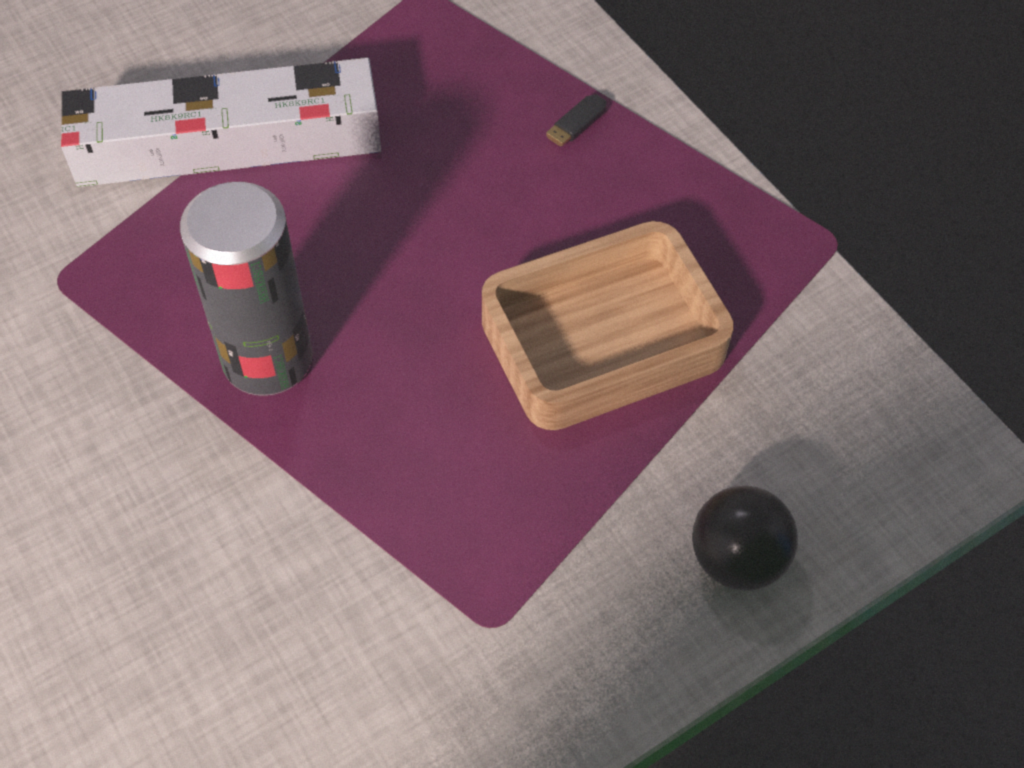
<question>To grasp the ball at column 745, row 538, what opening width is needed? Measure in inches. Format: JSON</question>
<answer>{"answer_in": 2.1}</answer>
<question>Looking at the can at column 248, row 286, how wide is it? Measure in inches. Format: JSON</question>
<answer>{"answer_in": 2.0}</answer>
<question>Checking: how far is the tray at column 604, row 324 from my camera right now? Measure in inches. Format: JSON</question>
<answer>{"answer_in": 31.9}</answer>
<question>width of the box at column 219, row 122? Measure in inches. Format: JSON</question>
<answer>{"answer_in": 2.4}</answer>
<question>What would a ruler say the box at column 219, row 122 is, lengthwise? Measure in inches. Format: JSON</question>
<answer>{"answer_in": 7.7}</answer>
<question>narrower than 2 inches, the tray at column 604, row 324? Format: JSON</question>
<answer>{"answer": false}</answer>
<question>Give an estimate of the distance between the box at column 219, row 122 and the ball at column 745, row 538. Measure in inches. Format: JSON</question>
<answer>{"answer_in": 16.4}</answer>
